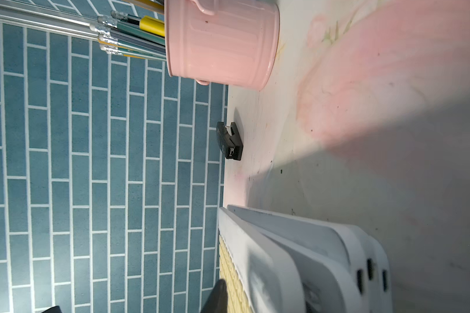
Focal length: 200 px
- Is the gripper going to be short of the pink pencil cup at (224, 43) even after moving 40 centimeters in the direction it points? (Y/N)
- N
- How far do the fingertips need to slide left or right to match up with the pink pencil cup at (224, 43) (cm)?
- 2.8 centimeters to the left
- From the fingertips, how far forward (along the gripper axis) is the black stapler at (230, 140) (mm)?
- about 280 millimeters
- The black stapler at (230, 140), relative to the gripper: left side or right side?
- left
